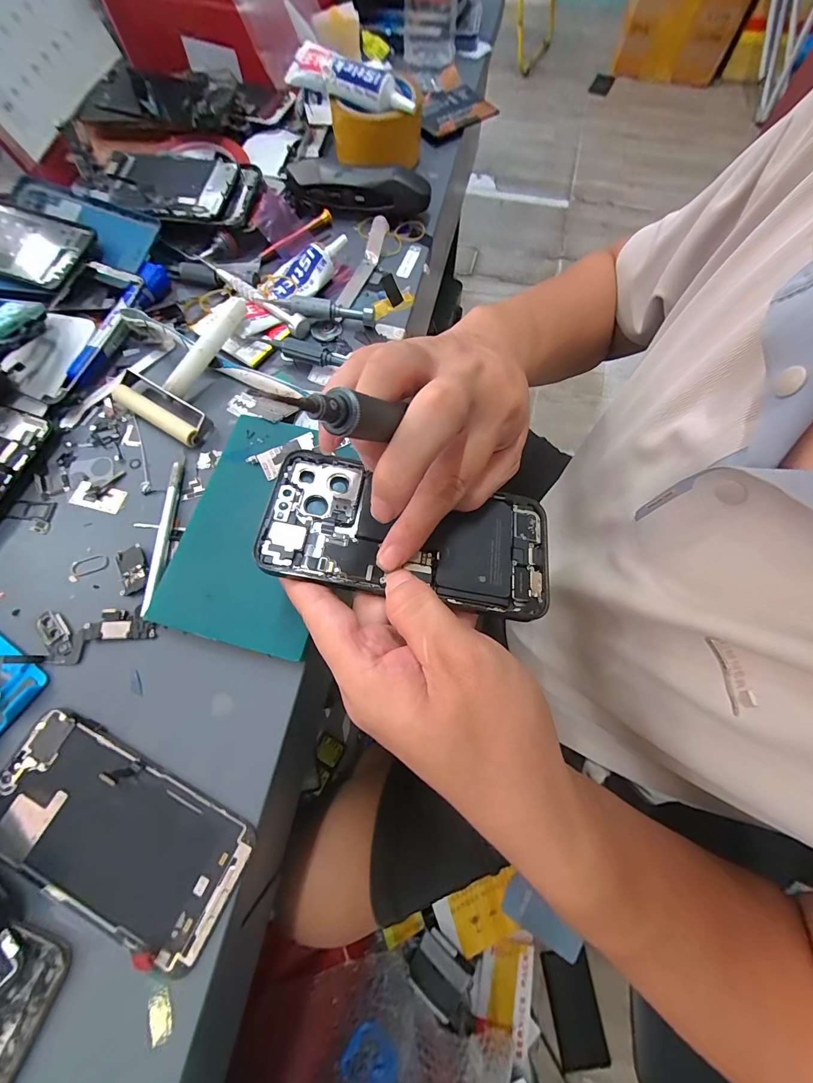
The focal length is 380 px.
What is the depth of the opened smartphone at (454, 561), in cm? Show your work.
Edges: (265, 509), (547, 566)
Actual span across the line of sight ≈ 16.4 cm
Span in the image = √((547 − 265)² + (566 − 509)²) = 288 px
Distance = focal length × actual span / span in the image = 380 × 16.4 / 288 = 21.6 cm
